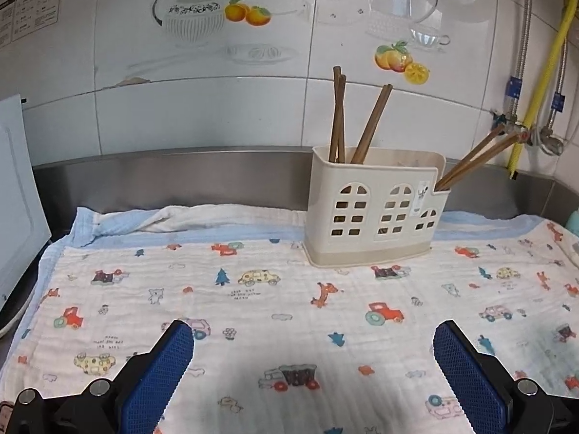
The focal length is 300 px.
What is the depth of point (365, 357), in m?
0.277
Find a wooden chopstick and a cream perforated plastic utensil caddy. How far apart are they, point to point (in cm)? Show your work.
Wooden chopstick: at (359, 155), depth ~ 36.5 cm
Cream perforated plastic utensil caddy: at (376, 212), depth ~ 35.9 cm
Offset across the image ~ 7.5 cm
Depth offset = 36.5 - 35.9 = 0.6 cm
Distance = sqrt(offset across the image**2 + depth offset**2) = sqrt(7.5**2 + 0.6**2) = 7.5 cm
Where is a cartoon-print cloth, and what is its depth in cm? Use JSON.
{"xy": [314, 425], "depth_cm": 21.3}
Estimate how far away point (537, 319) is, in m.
0.327
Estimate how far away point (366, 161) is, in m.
0.381
